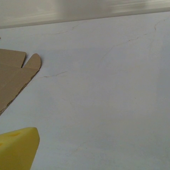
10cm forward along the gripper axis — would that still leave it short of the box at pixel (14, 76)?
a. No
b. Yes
b

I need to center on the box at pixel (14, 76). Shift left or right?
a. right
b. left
b

